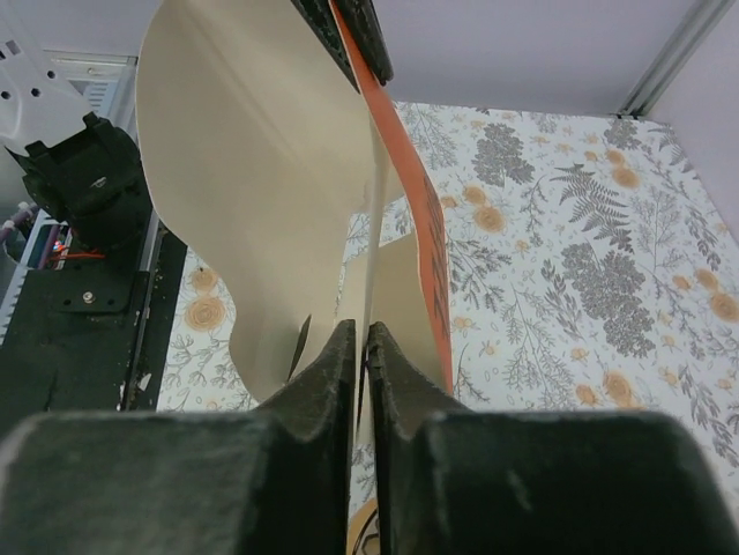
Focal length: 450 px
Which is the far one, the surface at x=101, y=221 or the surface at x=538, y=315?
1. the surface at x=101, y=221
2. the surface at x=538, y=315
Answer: 2
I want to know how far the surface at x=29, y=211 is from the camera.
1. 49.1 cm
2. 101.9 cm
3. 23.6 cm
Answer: 1
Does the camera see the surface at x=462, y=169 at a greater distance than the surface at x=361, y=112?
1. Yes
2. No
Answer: 1
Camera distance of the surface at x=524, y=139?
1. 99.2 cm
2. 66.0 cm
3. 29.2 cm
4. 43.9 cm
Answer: 2
